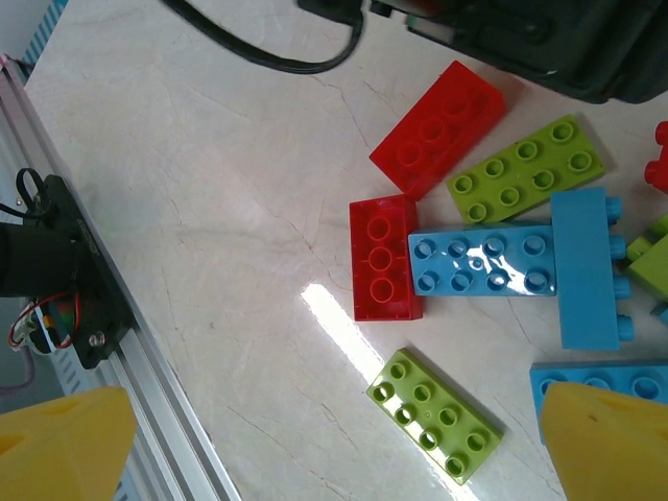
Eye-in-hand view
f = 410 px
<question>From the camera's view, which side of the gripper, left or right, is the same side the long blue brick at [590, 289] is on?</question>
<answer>right</answer>
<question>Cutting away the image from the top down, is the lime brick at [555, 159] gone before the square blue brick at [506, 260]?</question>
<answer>yes</answer>
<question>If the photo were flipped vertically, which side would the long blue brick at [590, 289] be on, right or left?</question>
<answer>right</answer>
